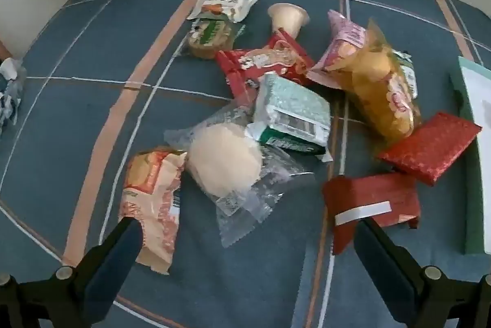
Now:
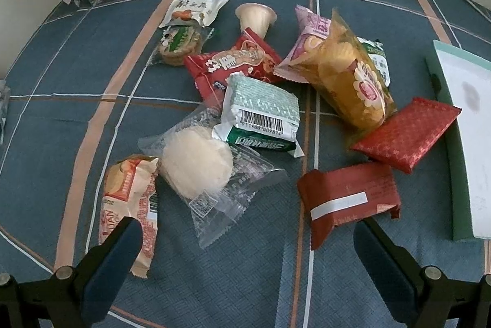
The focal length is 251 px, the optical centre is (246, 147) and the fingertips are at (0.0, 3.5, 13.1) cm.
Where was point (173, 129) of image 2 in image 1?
[203, 124]
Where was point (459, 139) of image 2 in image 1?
[477, 156]
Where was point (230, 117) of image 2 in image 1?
[265, 117]
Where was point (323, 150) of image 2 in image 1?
[349, 156]
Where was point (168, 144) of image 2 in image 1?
[197, 139]
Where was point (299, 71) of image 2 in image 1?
[333, 76]
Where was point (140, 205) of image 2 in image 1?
[163, 199]
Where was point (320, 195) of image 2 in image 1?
[346, 201]
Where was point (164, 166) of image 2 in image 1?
[192, 161]
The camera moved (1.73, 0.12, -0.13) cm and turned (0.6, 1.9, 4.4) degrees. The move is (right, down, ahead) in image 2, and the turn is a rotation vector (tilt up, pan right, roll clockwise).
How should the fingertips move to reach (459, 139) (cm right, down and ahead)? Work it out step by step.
Match in image 1: (477, 156)
Lens distortion: too large to triangulate
Estimated depth ≈ 17.0 cm
Right of the camera ≈ 19.8 cm
Down from the camera ≈ -0.7 cm
Offset = (right, down, depth) − fingertips = (19.8, -0.7, 17.0) − (0.0, 3.5, 13.1) = (19.8, -4.2, 3.9) cm
Between the fingers? no
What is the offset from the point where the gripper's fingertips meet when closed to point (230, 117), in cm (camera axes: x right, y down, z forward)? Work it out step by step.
Match in image 1: (265, 117)
Lens distortion: small
Corrected for the turn = (265, 117) rotated by (-0.6, -1.9, -4.4) degrees = (254, 119)
Parallax in x = 254 − 230 = 24 px
Pixels from centre = 254 − 246 = 8 px
Depth = (focal length × move right − pixels from centre × move ahead) / parallax = (251 × 1.73 − 8 × (-0.13)) / 24 = (434.23 − (-1.04)) / 24 = 435.27 / 24 = 18.1 cm
Right of the camera = (x − centre x) × depth / focal length = (230 − 246) × 18.1 / 251 = -1.2 cm
Down from the camera = (y − centre y) × depth / focal length = (117 − 147) × 18.1 / 251 = -2.2 cm
Offset = (right, down, depth) − fingertips = (-1.2, -2.2, 18.1) − (0.0, 3.5, 13.1) = (-1.2, -5.7, 5.0) cm
Between the fingers? no
